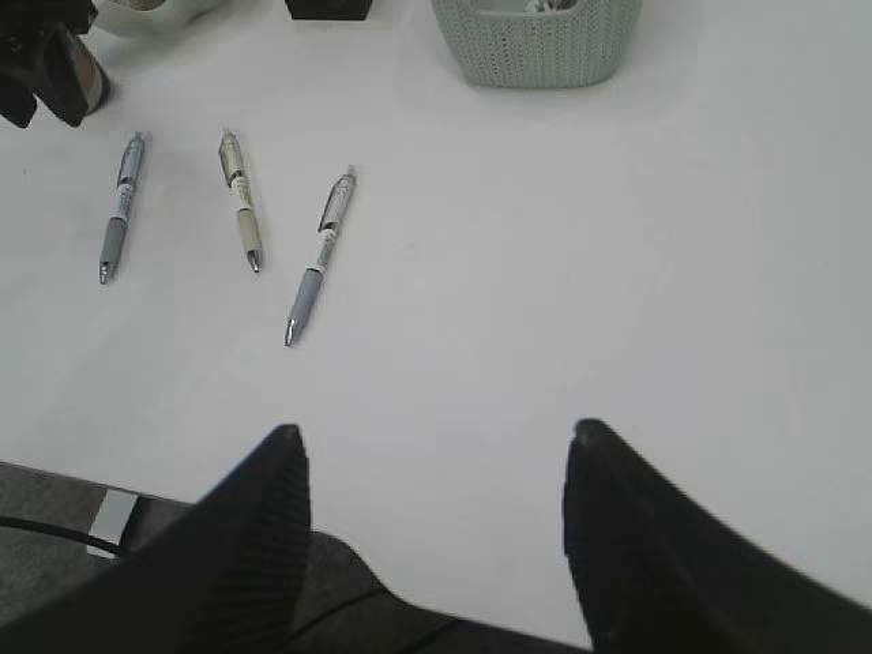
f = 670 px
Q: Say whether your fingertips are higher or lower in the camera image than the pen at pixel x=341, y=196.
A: lower
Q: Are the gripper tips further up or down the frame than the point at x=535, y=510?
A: up
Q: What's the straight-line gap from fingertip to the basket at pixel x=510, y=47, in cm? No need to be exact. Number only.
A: 41
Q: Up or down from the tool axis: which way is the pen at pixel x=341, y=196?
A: down
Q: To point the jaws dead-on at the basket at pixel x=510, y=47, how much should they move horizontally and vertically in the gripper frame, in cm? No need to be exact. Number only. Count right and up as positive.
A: [6, 4]
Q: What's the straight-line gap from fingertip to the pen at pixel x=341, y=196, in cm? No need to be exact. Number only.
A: 38
